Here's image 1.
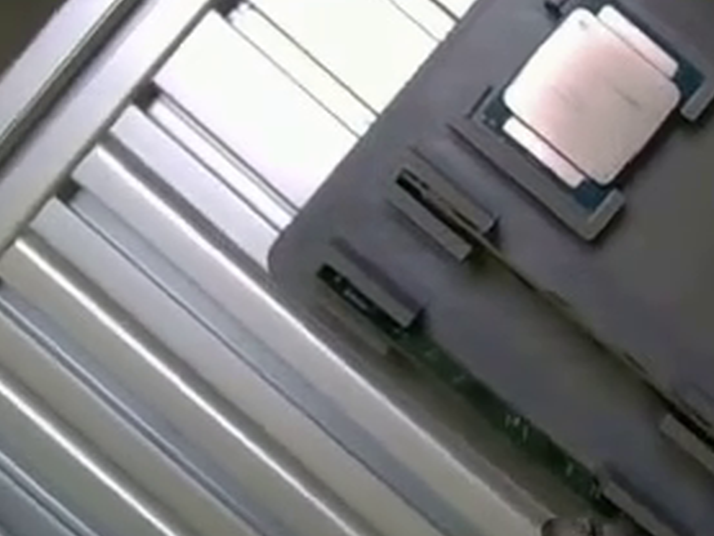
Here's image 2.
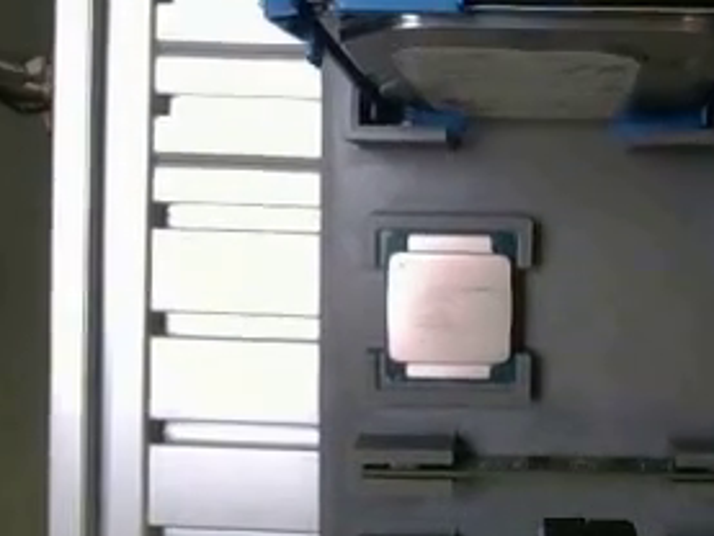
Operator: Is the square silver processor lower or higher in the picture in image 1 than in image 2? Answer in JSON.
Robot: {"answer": "higher"}
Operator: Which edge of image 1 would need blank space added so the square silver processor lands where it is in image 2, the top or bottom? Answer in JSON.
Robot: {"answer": "top"}
